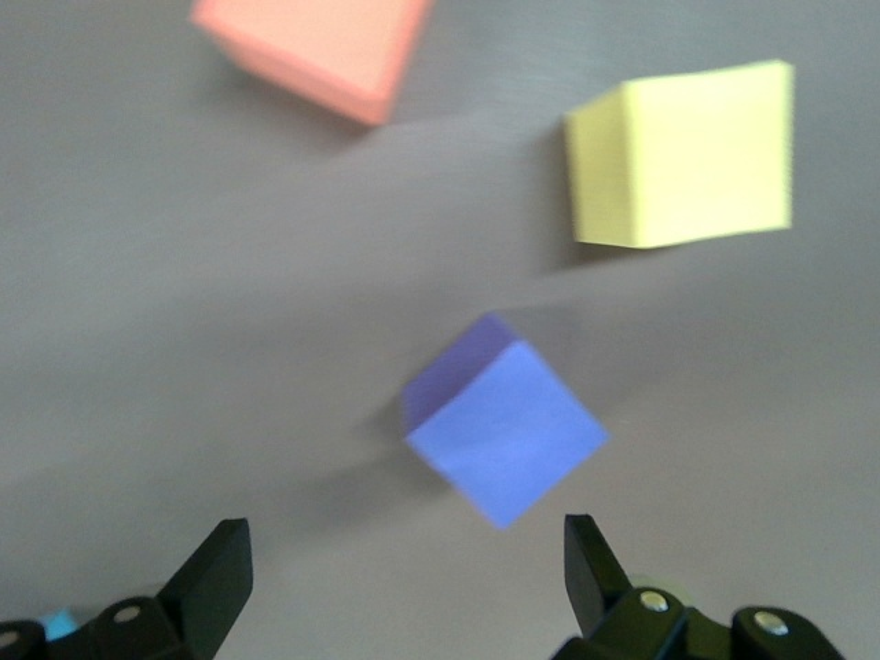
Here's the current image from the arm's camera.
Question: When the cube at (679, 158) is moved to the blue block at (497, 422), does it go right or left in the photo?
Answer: Left

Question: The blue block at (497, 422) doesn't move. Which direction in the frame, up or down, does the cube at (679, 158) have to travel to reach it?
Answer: Down

